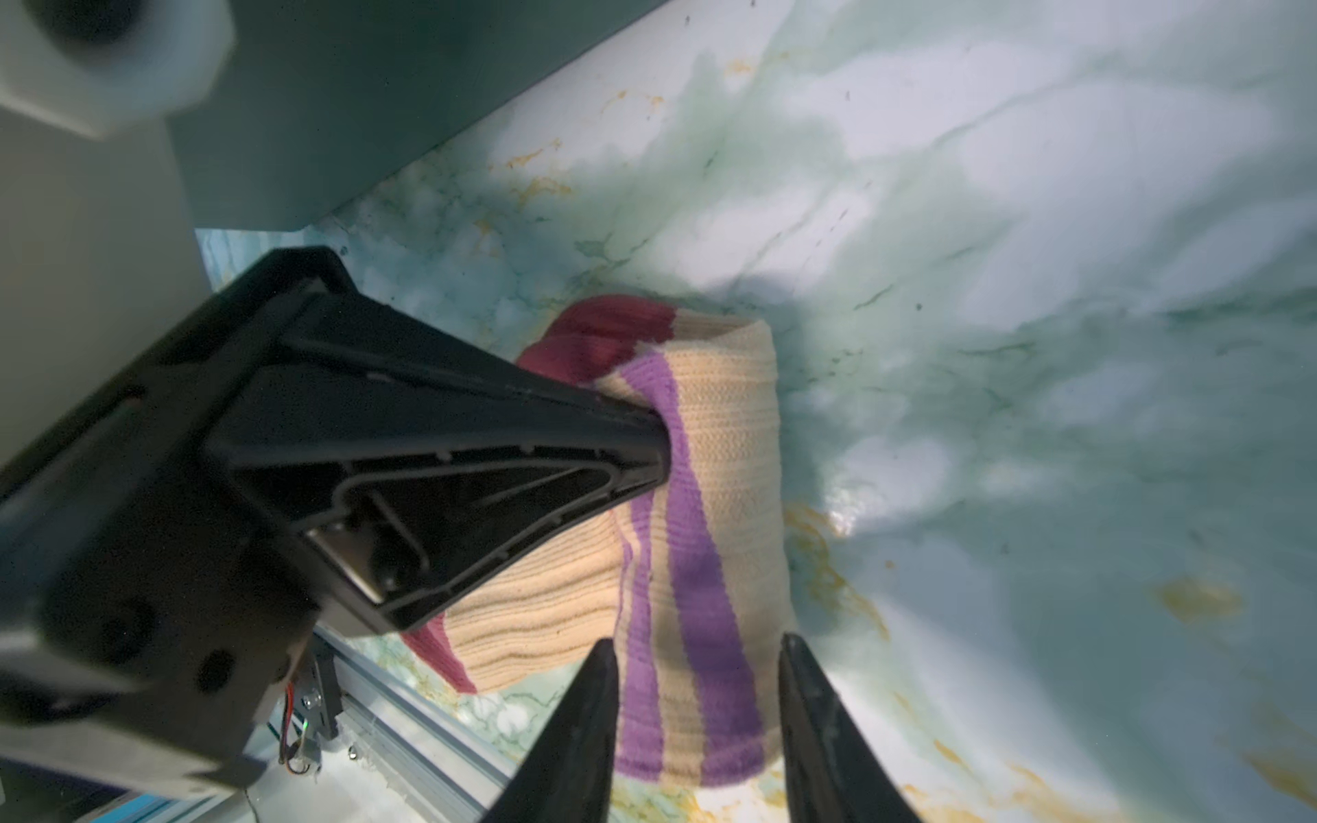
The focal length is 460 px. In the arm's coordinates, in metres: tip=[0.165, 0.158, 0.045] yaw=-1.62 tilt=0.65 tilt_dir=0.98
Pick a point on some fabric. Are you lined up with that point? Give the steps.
Fabric: at (722, 467)
Spot straight below the gripper: (698, 652)
Gap right in the picture ≈ 0.002 m
Gap up in the picture ≈ 0.036 m
Picture right, in the arm's axes = (cos(yaw), sin(yaw)) = (cos(-1.62), sin(-1.62)) = (-0.049, -0.999)
Picture up, in the arm's axes = (-sin(yaw), cos(yaw)) = (0.999, -0.049)
Move = gap right × picture right + gap up × picture up = 0.002 × (-0.049, -0.999) + 0.036 × (0.999, -0.049) = (0.036, -0.004) m
Target = tip + move = (0.165, 0.158) + (0.036, -0.004) = (0.201, 0.154) m
Distance to move = √(0.036² + (-0.004)²) = 0.036 m
Lined up (within 0.02 m)? 0.036 ≥ 0.02, so no
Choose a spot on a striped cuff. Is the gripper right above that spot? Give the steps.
Striped cuff: at (712, 698)
Spot straight below the gripper: (698, 652)
Gap right in the picture ≈ 0.003 m
Gap up in the picture ≈ -0.010 m
Picture right, in the arm's axes = (cos(yaw), sin(yaw)) = (cos(-1.62), sin(-1.62)) = (-0.049, -0.999)
Picture up, in the arm's axes = (-sin(yaw), cos(yaw)) = (0.999, -0.049)
Move = gap right × picture right + gap up × picture up = 0.003 × (-0.049, -0.999) + (-0.010) × (0.999, -0.049) = (-0.010, -0.003) m
Target = tip + move = (0.165, 0.158) + (-0.010, -0.003) = (0.155, 0.155) m
Distance to move = √((-0.010)² + (-0.003)²) = 0.010 m
Lined up (within 0.02 m)? 0.010 < 0.02, so yes
